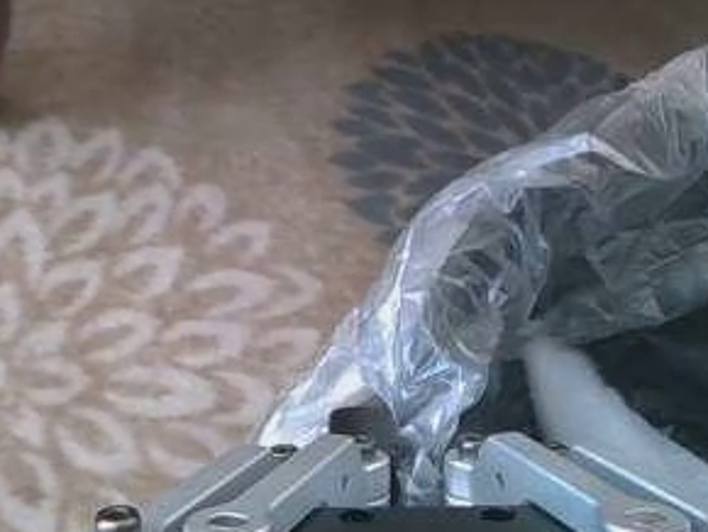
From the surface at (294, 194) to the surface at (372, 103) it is 5 inches.
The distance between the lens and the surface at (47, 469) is 22 inches.
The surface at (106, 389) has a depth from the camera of 23 inches.
